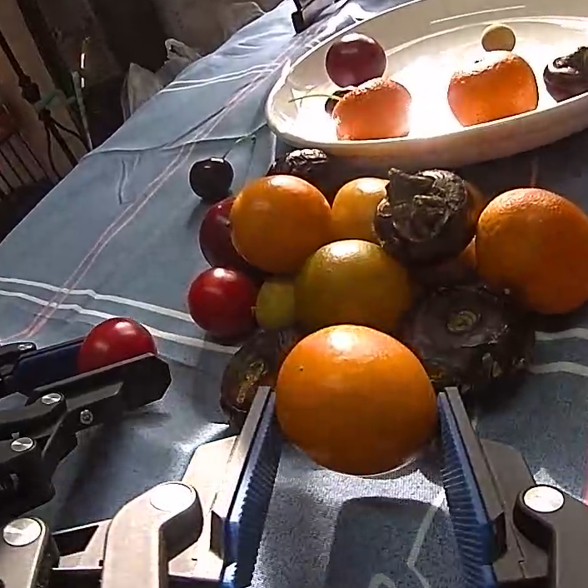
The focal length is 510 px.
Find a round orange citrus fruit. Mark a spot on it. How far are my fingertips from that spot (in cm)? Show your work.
Where the fingertips would meet: pixel (365, 413), depth ≈ 12.9 cm
Round orange citrus fruit: pixel (355, 410), depth ≈ 10.7 cm
Ahead = object depth - fingertip depth = 10.7 - 12.9 = -2.2 cm
Right of the fingertips ≈ -0.2 cm
Down from the fingertips ≈ -0.7 cm
Straight-line distance = √(ahead² + right² + down²) = √((-2.2)² + (-0.2)² + (-0.7)²) = 2.3 cm
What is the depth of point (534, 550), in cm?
7.0
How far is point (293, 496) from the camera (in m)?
0.13
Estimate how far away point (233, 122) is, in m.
0.40
